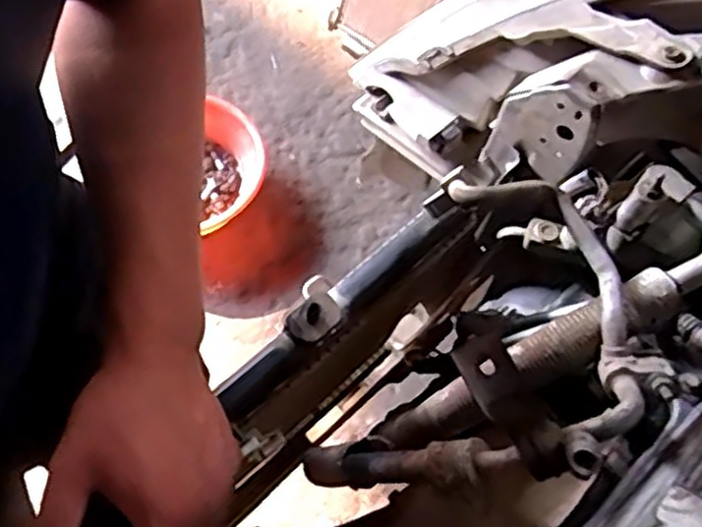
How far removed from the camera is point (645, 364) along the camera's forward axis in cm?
44.9

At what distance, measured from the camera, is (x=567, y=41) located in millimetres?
591

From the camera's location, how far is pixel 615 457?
1.827ft

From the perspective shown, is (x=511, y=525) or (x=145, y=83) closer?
(x=145, y=83)

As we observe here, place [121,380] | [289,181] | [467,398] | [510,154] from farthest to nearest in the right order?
[289,181]
[510,154]
[467,398]
[121,380]

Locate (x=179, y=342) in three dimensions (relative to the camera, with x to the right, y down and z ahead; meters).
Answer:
(-0.101, 0.046, 0.420)

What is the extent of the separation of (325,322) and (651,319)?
0.199 metres

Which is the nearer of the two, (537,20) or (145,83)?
(145,83)

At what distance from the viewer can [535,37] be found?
1.938 ft

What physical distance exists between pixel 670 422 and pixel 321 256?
42.62 inches

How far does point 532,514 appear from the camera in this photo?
553 mm

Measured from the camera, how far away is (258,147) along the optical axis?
1.556 m

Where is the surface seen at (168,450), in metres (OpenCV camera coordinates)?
(-0.102, 0.103, 0.403)

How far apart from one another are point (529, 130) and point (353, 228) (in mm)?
1061

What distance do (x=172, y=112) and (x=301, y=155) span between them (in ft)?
4.226

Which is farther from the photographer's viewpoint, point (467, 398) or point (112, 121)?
point (467, 398)

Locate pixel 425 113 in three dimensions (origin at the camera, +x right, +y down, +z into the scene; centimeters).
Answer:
(6.8, -14.2, 68.3)

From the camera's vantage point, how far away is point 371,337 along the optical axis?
0.869 meters

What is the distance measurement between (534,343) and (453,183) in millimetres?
113

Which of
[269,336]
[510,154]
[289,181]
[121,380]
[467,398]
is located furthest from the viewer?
[289,181]

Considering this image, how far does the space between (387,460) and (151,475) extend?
15.9cm

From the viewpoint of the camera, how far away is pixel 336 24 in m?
1.833

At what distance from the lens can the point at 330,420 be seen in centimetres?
93.2
